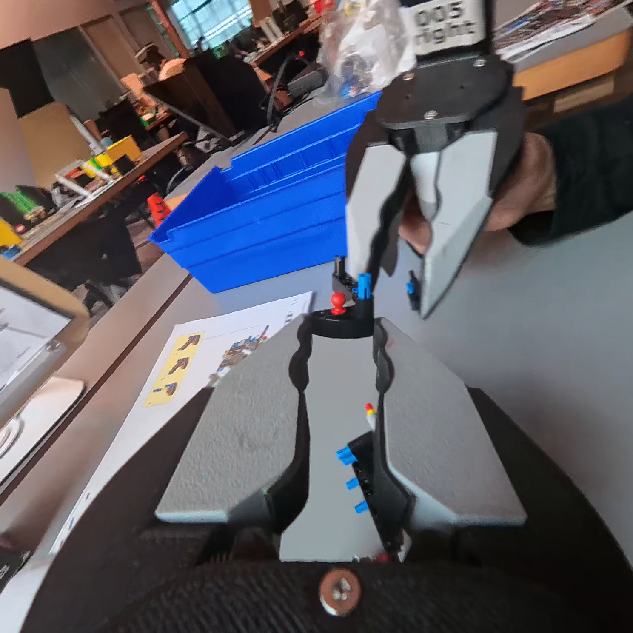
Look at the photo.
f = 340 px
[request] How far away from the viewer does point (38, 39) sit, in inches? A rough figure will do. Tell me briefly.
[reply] Point (38, 39) has a depth from the camera of 223 inches.
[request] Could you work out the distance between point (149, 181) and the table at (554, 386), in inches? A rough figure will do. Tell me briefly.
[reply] The straight-line distance between point (149, 181) and the table at (554, 386) is 86 inches.
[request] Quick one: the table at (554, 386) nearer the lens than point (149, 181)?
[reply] Yes
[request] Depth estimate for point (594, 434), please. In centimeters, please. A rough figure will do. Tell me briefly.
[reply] Point (594, 434) has a depth from the camera of 16 centimeters.
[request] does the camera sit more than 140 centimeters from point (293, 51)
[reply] Yes
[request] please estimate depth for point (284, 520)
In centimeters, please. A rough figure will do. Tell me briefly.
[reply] Point (284, 520) is at a depth of 7 centimeters.
